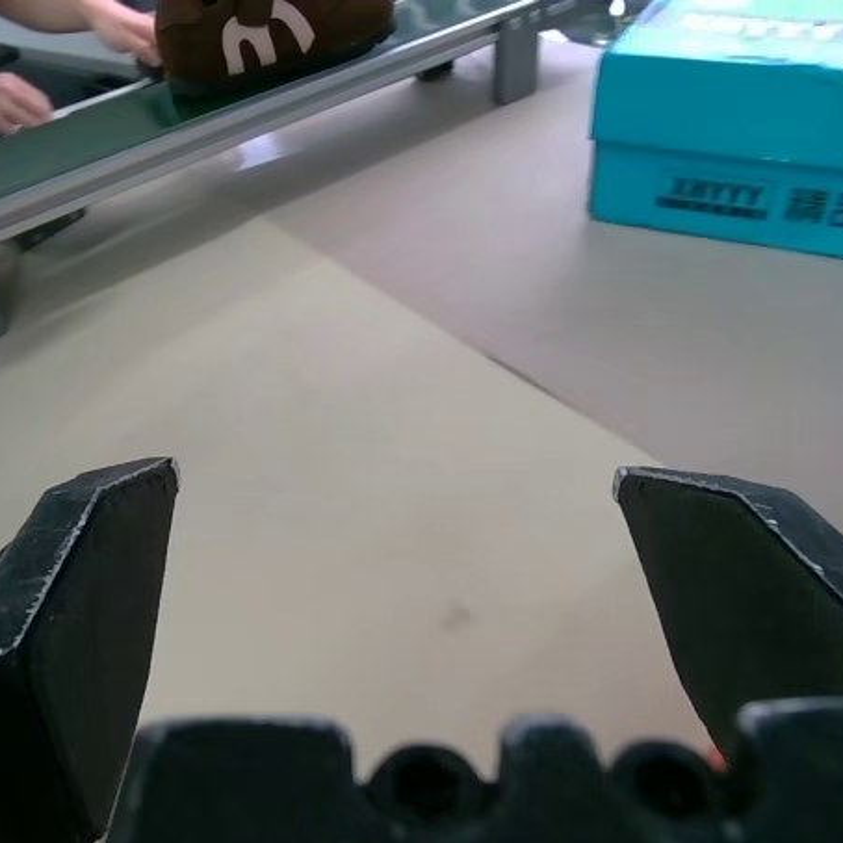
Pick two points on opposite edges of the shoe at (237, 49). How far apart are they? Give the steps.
Actual size ≈ 13.9 cm
Opposite edges: (158, 49), (370, 49)
Size in pixels = 370 − 158 = 212 px
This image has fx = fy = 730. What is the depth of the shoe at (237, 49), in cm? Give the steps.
Depth = focal length × actual size ÷ size in pixels = 730 × 13.9 ÷ 212 = 47.9 cm
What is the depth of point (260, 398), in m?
0.331
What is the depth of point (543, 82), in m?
0.600
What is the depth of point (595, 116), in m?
0.389
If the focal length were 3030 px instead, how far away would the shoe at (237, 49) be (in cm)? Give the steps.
Depth = focal length × actual size ÷ size in pixels = 3030 × 13.9 ÷ 212 = 198.7 cm
